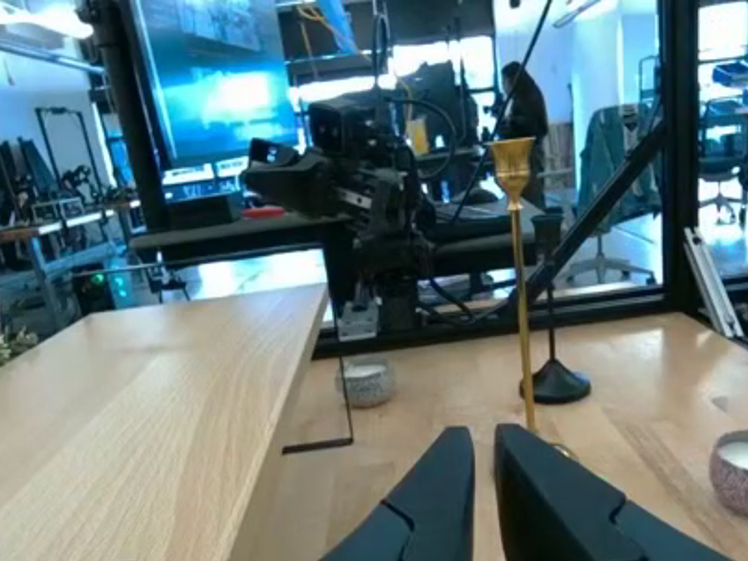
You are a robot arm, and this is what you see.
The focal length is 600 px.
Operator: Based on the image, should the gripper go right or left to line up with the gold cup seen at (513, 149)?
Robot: right
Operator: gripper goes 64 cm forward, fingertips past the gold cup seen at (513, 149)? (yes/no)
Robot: yes
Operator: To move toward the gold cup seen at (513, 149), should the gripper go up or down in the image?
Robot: up
